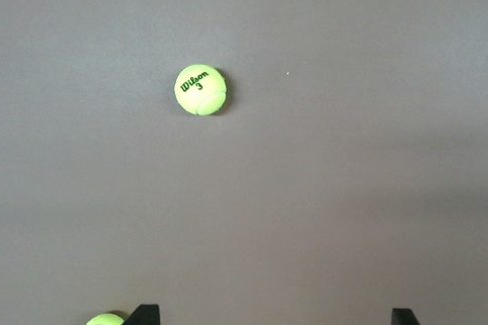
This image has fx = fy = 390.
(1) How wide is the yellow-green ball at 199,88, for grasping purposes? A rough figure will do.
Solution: 67 mm
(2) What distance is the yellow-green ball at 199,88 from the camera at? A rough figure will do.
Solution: 520 mm
